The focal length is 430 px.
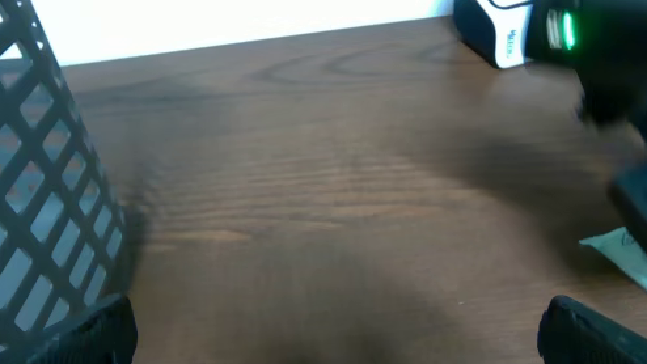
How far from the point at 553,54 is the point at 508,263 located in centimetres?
20.1

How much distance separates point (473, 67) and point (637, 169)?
12.51 inches

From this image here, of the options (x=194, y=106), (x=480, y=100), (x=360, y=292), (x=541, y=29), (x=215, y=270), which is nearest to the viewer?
(x=541, y=29)

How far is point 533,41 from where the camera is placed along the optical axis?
0.493 feet

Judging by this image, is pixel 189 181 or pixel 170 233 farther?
pixel 189 181

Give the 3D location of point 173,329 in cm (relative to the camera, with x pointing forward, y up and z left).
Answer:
(30.2, -10.3, 10.5)

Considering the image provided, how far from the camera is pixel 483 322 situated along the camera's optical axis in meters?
0.282

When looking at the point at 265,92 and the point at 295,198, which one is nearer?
the point at 295,198

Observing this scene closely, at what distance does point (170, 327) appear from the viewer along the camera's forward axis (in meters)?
0.303

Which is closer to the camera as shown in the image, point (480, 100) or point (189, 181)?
point (189, 181)

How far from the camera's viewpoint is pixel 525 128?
1.340 ft

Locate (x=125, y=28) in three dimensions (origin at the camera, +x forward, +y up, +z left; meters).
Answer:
(0.560, 0.203, 0.262)

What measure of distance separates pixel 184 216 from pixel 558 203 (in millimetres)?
317

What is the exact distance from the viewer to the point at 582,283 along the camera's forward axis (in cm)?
29.4

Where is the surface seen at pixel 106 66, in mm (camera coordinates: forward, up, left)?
(577, 157, 294)

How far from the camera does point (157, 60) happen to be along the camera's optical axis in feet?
1.879

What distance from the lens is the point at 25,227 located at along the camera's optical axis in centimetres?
20.7

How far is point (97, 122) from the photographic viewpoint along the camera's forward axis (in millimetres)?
488

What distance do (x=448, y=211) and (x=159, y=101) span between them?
35.6cm

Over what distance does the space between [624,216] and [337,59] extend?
395mm

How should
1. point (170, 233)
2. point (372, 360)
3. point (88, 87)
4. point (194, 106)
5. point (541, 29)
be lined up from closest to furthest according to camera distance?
point (541, 29) → point (372, 360) → point (170, 233) → point (194, 106) → point (88, 87)

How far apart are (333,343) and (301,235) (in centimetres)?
9.4

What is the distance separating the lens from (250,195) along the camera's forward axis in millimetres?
385
